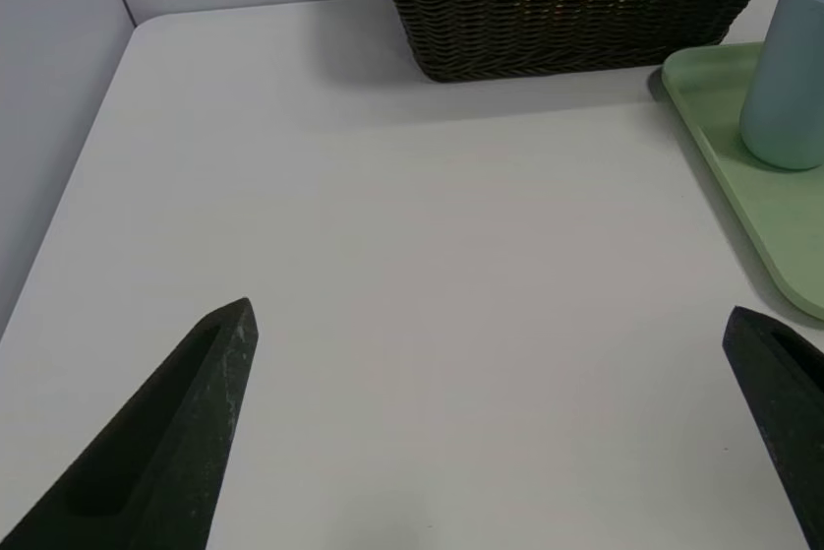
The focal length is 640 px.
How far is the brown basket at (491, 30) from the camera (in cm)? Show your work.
Real size ≈ 23.8 cm
Edge pixels: (406, 32), (725, 32)
Apparent size = 725 - 406 = 319 px
Distance from the camera = focal length × real size / apparent size = 640 × 23.8 / 319 = 47.7 cm
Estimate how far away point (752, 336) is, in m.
0.115
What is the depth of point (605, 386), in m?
0.313
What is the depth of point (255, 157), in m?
0.443
